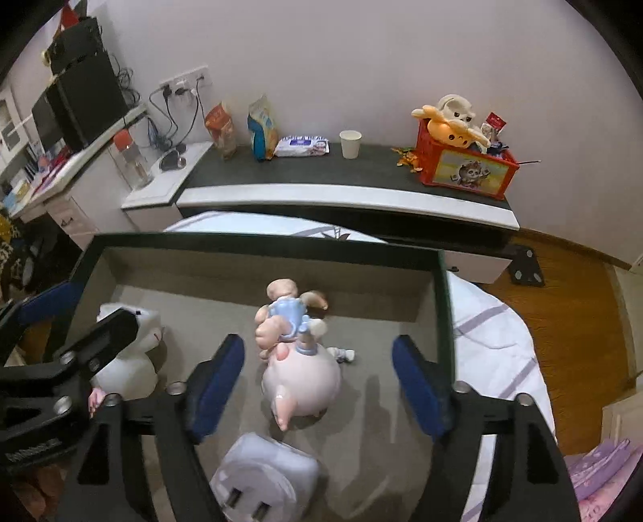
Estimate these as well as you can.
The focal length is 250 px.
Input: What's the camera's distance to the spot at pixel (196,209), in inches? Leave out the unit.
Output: 29.7
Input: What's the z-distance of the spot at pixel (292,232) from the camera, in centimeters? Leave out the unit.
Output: 21.4
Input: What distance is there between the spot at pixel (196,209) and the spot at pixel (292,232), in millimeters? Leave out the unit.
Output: 694
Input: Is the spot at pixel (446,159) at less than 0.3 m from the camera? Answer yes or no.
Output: no
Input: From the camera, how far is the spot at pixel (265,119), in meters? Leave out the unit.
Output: 0.730
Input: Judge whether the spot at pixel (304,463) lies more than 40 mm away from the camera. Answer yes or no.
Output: yes
